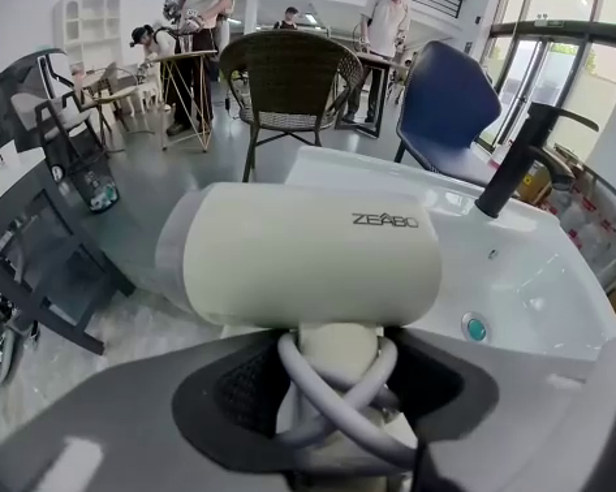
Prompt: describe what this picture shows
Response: a gripper is holding a pale hair dryer beside a white sink, with chairs, tables and a few people in the room behind it.

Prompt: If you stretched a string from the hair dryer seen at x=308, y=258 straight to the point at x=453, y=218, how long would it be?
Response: About 24.7 centimeters apart.

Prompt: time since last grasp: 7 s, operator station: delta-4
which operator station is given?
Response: the operator station is delta-4.

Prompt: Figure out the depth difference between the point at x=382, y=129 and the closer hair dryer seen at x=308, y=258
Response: About 188.7 centimeters further away.

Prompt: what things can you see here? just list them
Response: there's a hair dryer, a white sink, a black faucet, a woven chair, a blue chair, some tables, shelves and a few people.

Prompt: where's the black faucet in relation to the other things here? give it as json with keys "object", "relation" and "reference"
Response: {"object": "black faucet", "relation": "on", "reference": "white sink"}

